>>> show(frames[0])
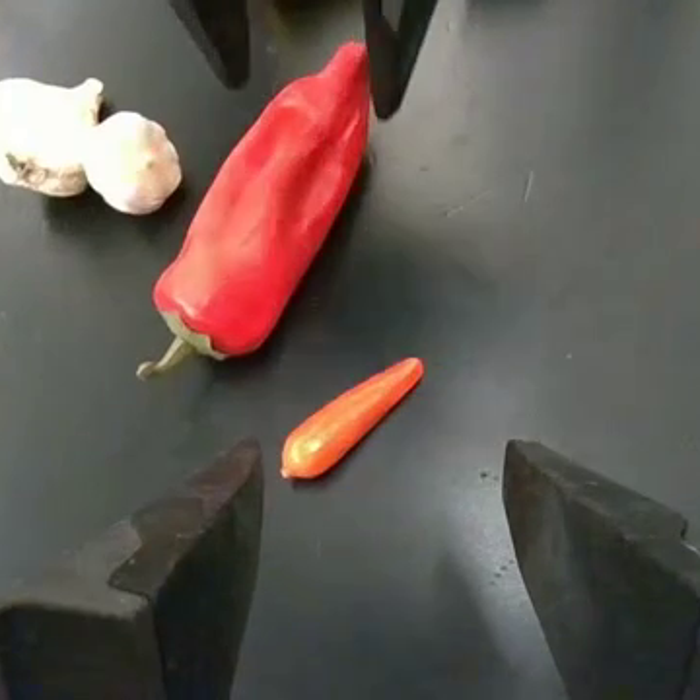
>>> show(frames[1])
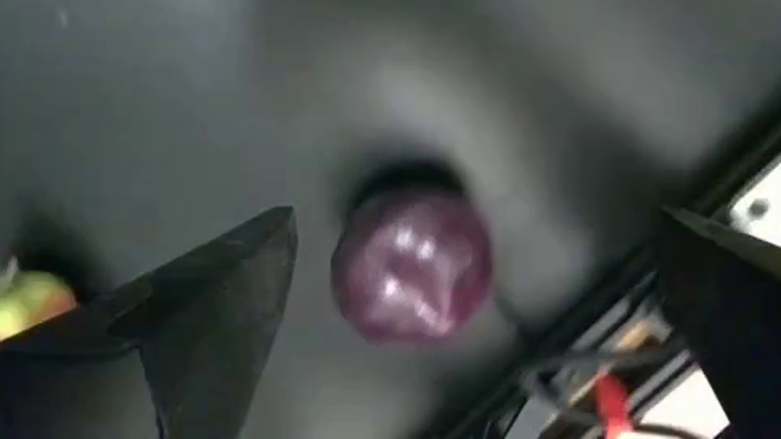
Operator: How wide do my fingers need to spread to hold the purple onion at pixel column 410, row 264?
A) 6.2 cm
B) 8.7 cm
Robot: A)
